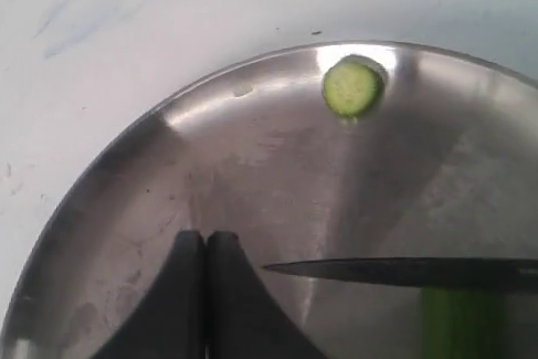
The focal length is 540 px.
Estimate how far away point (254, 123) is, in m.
0.258
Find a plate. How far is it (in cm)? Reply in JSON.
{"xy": [441, 173], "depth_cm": 20.6}
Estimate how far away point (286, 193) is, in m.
0.235
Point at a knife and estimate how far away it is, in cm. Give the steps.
Location: (503, 275)
Edges: (408, 286), (409, 258)
Apparent span = √((409 - 408)² + (286 - 258)²) = 28 px
True span ≈ 1.0 cm
Distance from the camera = focal length · true span / apparent span = 540 · 1.0 / 28 = 19.3 cm
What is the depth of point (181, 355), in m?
0.072
